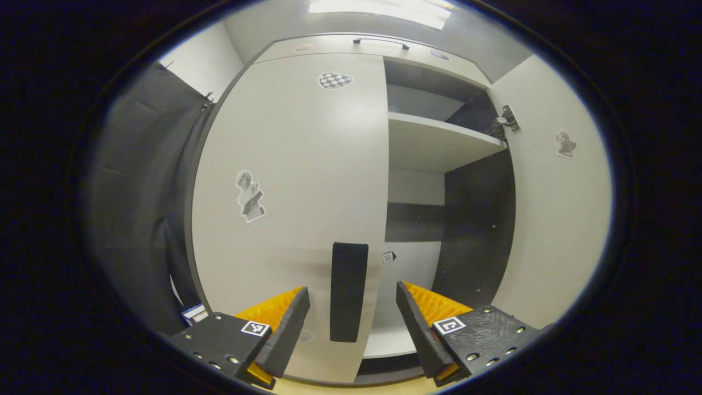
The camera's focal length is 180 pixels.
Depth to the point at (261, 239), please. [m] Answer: 0.180 m.
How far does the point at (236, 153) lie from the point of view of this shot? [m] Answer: 0.188 m.
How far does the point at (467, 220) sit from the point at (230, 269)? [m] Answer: 0.513 m.
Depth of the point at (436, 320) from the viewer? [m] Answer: 0.076 m.
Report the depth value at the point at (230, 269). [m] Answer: 0.175 m.
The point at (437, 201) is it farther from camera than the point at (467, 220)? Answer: Yes.
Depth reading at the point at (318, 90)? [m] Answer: 0.200 m.
